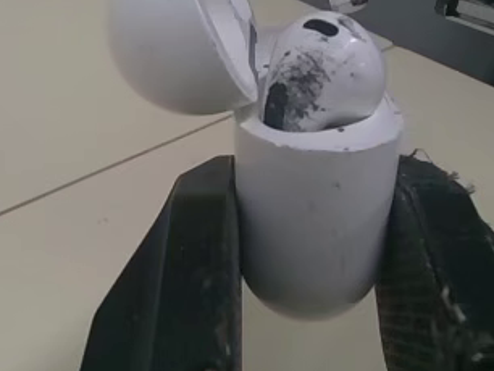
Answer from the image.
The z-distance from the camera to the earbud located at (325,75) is 7 centimetres.
